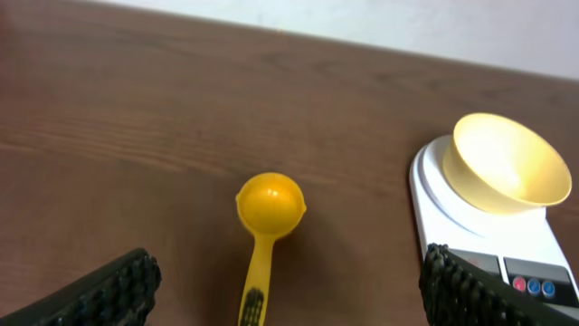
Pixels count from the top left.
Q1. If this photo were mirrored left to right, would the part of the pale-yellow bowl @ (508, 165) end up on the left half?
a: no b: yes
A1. b: yes

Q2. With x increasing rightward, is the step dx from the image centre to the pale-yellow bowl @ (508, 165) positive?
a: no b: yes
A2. b: yes

